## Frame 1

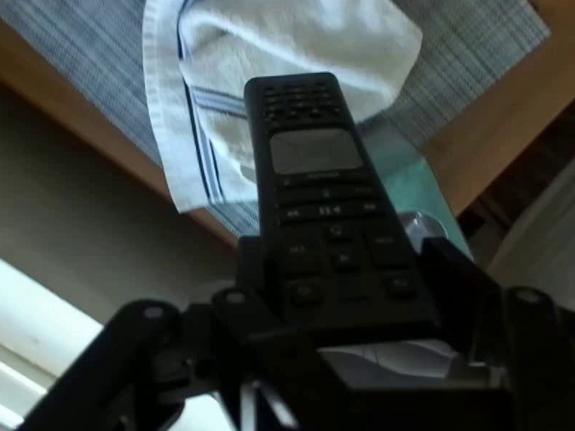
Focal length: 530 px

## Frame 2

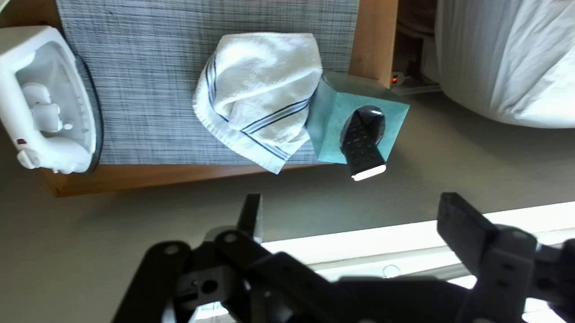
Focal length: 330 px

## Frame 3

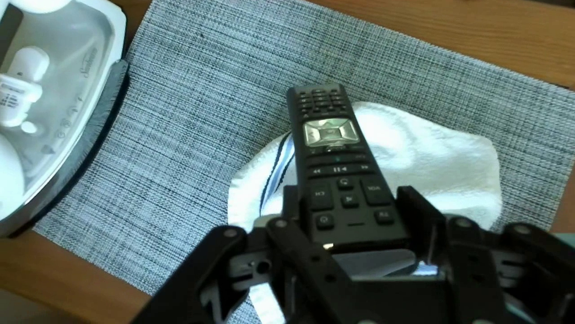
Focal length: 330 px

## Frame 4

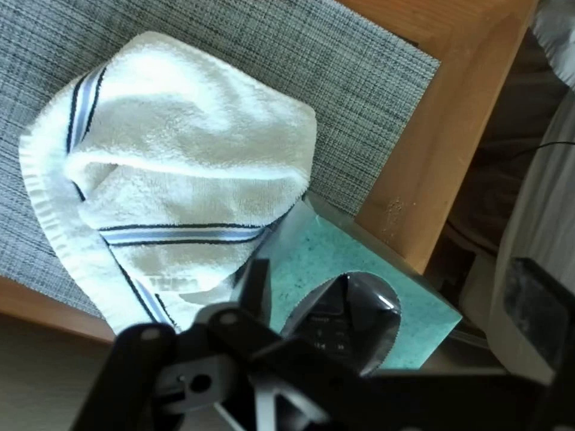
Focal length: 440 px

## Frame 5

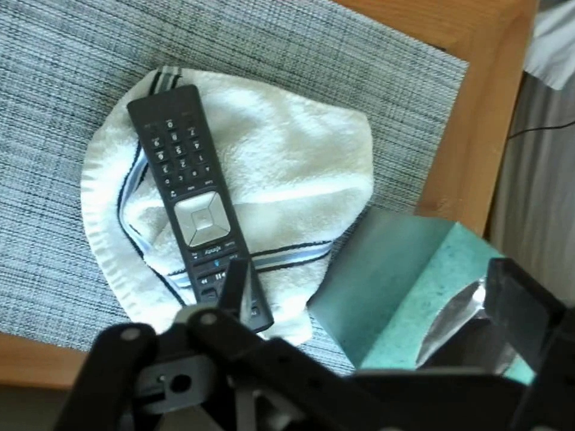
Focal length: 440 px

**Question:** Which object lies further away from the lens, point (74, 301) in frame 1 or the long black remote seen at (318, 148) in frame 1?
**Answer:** point (74, 301) in frame 1

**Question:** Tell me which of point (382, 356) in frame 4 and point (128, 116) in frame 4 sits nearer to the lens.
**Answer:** point (382, 356) in frame 4

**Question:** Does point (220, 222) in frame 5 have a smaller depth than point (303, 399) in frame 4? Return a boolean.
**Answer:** false

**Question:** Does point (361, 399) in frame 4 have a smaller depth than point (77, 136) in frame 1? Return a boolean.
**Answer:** true

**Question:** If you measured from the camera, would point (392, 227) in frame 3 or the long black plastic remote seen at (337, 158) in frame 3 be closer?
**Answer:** point (392, 227) in frame 3

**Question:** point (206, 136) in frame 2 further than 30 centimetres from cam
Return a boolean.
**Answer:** true

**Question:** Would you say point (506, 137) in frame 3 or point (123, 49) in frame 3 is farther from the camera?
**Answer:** point (123, 49) in frame 3

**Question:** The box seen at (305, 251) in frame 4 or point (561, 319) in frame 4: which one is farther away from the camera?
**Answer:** box seen at (305, 251) in frame 4

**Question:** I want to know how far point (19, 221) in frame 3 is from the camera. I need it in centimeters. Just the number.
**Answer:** 32.0

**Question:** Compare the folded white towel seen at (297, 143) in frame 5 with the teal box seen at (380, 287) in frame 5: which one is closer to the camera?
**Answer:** teal box

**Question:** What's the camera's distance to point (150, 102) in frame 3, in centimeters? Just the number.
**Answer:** 34.8

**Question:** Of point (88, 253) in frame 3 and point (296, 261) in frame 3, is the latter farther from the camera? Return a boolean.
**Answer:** false

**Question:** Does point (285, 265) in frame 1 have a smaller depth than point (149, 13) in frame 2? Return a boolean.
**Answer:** true

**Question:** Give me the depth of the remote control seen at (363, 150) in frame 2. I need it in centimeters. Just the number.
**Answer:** 48.0

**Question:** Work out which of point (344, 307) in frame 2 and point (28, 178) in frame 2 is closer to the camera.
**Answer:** point (344, 307) in frame 2

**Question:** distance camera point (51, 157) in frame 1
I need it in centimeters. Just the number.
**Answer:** 51.4

